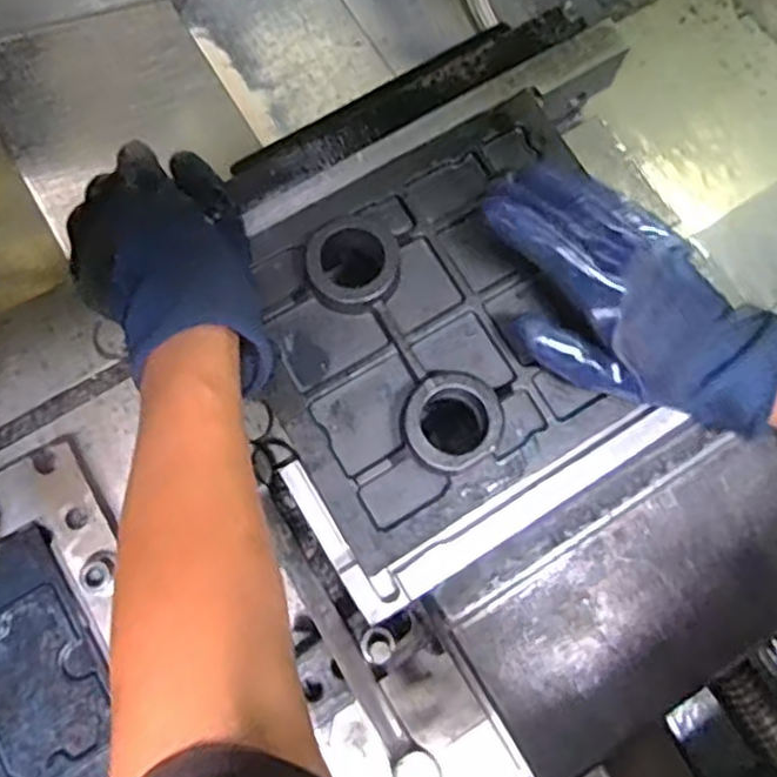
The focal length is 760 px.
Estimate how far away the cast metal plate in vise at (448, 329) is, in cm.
45.8
